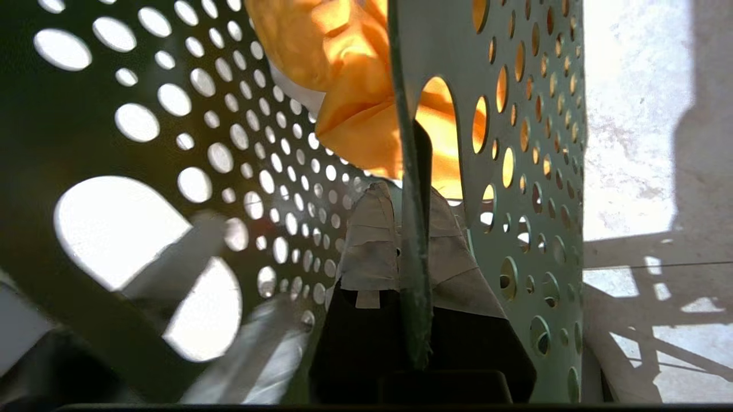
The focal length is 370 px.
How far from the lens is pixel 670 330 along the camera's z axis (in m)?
0.482

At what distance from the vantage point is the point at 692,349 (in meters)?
0.489

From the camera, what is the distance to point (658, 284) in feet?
1.476

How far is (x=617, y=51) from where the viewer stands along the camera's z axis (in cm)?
31.5

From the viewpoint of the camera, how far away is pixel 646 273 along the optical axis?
0.448 m

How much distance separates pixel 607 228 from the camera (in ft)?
1.422

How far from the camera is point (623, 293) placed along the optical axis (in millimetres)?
476

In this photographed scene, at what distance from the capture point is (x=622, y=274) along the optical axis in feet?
1.512
